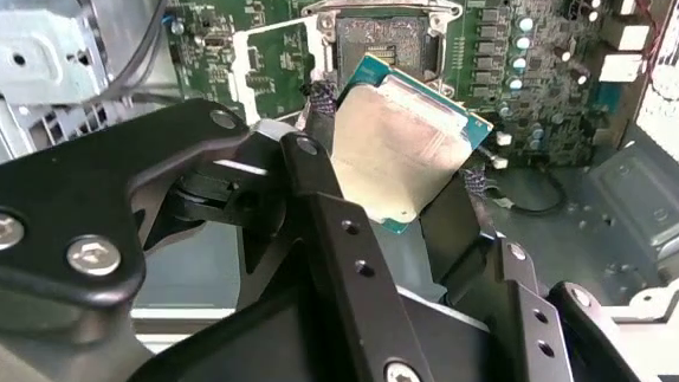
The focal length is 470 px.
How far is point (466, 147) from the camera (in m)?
0.143
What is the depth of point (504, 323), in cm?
9.1
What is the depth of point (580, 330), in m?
0.104
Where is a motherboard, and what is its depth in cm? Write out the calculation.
Pixel: (490, 1)
Opposite edges: (169, 34), (648, 34)
Apparent size = 648 - 169 = 479 px
Physical size: about 30.1 cm
Depth = focal length * physical size / apparent size = 470 * 30.1 / 479 = 29.5 cm
